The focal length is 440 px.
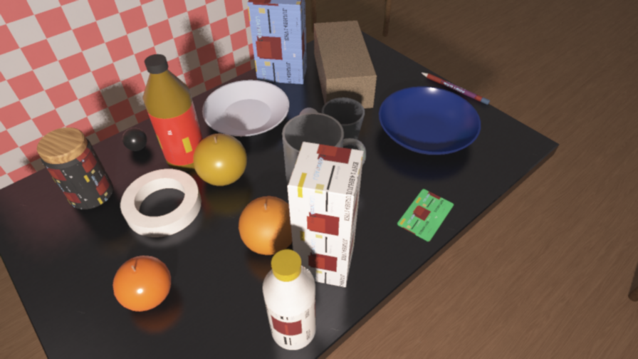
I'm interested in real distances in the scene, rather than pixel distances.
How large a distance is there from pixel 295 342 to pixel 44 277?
36.7cm

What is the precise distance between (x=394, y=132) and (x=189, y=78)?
0.60m

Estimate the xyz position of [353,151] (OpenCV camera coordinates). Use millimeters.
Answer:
(39, -32, 500)

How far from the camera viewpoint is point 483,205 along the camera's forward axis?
2.287 ft

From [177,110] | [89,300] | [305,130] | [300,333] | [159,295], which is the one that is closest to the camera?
[300,333]

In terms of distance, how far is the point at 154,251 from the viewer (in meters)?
0.64

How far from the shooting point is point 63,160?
61.2cm

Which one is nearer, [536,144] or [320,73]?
[536,144]

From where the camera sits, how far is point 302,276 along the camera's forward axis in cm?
46.4

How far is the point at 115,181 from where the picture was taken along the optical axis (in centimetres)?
73.2

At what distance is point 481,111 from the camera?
2.771 feet

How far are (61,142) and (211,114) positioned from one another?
0.26 meters

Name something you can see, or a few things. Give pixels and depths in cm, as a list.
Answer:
- ball (134,139): 75.0 cm
- bowl (429,120): 82.2 cm
- card (425,214): 68.5 cm

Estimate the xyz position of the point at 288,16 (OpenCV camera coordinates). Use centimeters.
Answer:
(-5.5, -29.0, 79.3)

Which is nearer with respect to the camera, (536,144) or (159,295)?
(159,295)

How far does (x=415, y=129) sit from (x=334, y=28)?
0.899 ft

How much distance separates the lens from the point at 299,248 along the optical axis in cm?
55.6

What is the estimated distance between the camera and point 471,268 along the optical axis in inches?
56.85
